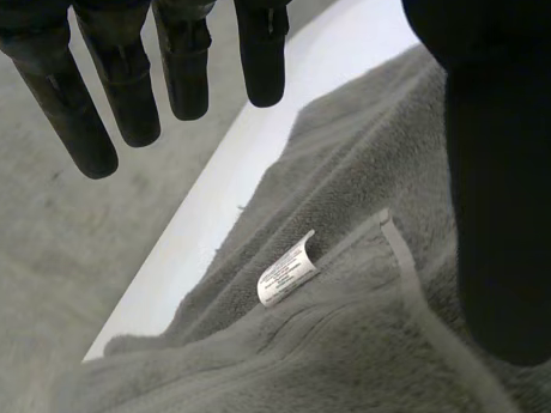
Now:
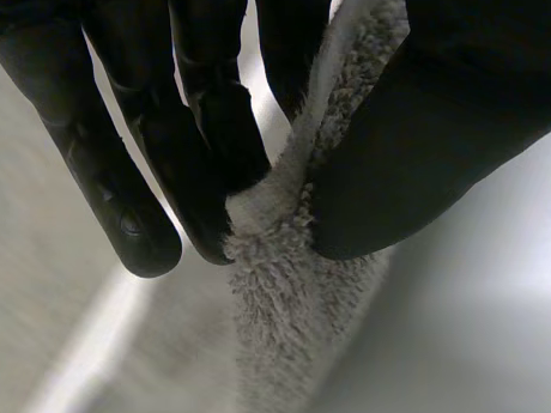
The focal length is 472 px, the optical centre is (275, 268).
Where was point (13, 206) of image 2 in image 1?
out of view
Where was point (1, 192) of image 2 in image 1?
out of view
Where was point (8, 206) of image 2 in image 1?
out of view
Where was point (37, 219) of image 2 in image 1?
out of view
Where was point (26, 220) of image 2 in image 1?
out of view
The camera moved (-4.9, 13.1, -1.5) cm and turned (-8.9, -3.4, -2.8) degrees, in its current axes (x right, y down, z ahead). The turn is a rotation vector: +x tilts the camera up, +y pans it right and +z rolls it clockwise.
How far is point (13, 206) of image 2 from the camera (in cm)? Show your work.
In image 1: out of view, so can't triangulate
Estimated depth ≈ 58.7 cm
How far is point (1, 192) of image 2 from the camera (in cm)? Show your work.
In image 1: out of view, so can't triangulate
Estimated depth ≈ 57.8 cm
